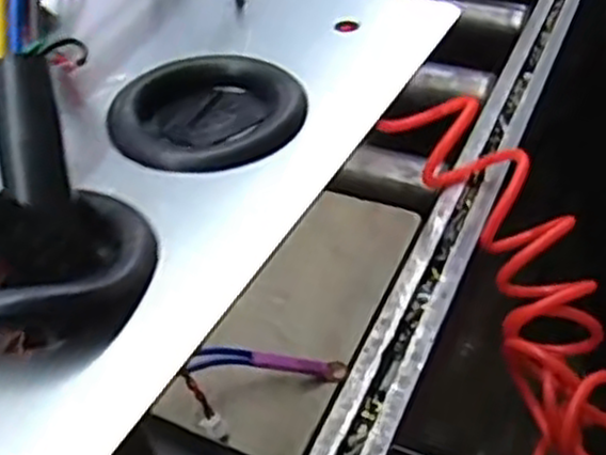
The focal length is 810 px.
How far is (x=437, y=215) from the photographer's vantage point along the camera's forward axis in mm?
595

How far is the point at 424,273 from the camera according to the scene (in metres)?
0.553

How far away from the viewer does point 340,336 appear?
0.512 meters

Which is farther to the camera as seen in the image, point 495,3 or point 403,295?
point 495,3

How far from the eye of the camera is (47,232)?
0.136 meters

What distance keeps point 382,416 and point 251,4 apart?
0.308 meters

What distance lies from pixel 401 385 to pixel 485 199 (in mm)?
187

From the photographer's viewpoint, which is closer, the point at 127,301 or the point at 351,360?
the point at 127,301

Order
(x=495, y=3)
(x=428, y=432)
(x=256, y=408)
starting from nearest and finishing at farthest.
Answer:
(x=256, y=408) → (x=495, y=3) → (x=428, y=432)

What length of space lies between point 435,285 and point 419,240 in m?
0.046

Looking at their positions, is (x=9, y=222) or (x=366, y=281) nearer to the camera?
(x=9, y=222)

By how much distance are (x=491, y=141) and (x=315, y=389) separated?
287mm

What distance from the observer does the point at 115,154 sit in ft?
0.538

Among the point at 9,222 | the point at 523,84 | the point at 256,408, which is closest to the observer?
the point at 9,222

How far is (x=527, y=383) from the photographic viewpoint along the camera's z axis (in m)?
0.585

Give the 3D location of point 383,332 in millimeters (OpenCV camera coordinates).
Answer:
(51, 66, 512)

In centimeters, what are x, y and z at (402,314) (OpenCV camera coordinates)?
(6.4, 5.6, 52.2)

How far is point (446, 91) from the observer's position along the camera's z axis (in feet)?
2.505

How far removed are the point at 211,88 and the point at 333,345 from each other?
33.9 centimetres

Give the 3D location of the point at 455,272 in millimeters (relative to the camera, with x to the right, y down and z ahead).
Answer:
(101, 30, 541)

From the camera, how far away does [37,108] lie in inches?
5.83

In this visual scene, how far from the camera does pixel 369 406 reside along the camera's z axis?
0.482 meters

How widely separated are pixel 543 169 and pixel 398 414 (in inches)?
31.44
